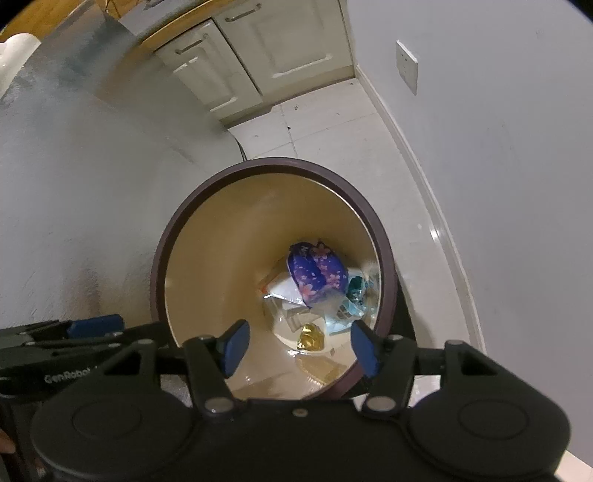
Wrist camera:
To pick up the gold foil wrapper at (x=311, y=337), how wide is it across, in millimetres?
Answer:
Approximately 43 mm.
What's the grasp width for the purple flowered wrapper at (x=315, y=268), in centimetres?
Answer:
The purple flowered wrapper at (x=315, y=268): about 7.8 cm.
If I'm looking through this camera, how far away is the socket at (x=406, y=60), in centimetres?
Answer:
It's about 42.8 cm away.
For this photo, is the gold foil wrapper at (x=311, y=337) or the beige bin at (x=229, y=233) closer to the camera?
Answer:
Going with the beige bin.
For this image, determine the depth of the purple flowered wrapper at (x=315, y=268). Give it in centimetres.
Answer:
Estimated at 41.3 cm.
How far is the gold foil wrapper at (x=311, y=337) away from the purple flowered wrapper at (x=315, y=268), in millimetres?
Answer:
Somewhere around 128 mm.
